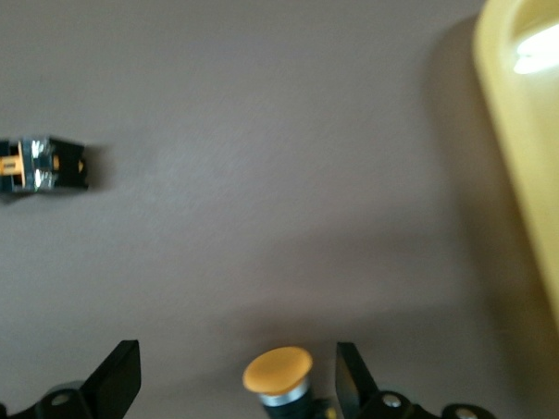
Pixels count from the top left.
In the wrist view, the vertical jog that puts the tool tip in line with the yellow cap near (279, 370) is 0.026 m down.
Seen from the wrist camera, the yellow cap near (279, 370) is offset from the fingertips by 0.019 m to the right.
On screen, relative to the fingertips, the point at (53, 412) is lower.
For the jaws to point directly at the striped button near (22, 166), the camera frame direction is up.
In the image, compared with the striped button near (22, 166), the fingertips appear lower.
